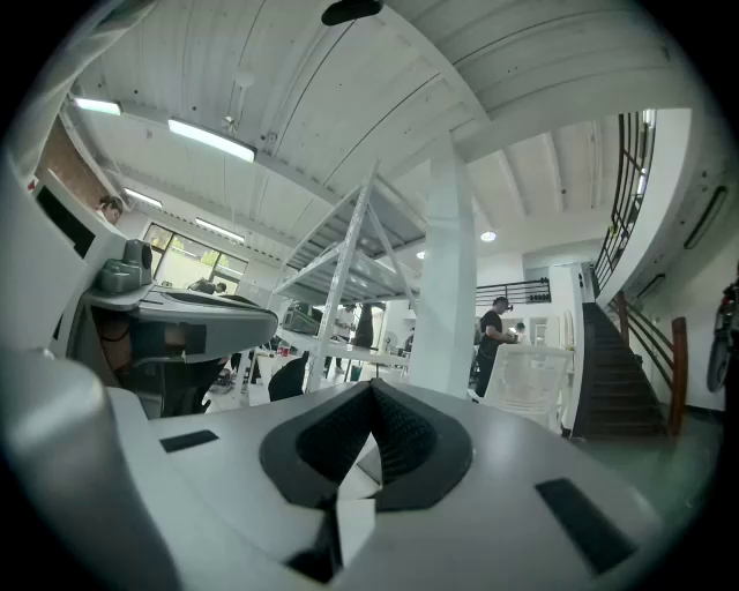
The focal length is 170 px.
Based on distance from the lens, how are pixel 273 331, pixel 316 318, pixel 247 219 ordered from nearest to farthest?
1. pixel 273 331
2. pixel 316 318
3. pixel 247 219

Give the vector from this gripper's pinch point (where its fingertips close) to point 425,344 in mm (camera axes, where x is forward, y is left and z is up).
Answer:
(652, -251, -179)

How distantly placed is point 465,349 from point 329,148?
2.110 meters

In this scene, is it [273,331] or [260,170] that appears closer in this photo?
[273,331]

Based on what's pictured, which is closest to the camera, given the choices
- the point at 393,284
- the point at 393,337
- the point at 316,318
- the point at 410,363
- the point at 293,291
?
the point at 410,363

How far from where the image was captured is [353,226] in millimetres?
681

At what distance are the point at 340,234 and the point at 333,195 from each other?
110.5cm

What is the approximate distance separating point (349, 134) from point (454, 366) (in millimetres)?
2018

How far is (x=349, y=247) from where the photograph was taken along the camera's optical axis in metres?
0.657

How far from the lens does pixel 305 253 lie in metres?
1.721

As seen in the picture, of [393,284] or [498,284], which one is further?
[498,284]

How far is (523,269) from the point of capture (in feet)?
14.446

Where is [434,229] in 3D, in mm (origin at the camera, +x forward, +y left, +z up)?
(936, -361, 372)

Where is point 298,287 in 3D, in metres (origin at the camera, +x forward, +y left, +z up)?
(1.495, 0.659, 0.052)

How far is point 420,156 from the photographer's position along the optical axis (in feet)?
4.443

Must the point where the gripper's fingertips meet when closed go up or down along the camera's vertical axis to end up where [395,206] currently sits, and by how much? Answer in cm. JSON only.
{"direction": "up", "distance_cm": 56.0}

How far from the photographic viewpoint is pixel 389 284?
103.4 cm

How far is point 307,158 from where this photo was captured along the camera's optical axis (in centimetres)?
161.2

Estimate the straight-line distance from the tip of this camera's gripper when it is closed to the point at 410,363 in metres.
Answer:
0.756

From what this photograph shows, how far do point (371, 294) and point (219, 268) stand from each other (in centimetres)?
462.4

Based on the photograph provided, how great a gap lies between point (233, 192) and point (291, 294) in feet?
7.583

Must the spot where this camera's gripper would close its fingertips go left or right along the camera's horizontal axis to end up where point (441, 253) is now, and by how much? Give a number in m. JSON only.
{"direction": "right", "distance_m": 0.365}

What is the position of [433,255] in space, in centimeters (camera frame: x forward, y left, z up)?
(88.6, -32.8, 20.3)

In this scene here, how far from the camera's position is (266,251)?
4.207 metres

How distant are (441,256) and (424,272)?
0.404 ft

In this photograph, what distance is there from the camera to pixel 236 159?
64.18 inches

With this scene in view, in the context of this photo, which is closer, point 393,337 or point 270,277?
point 270,277
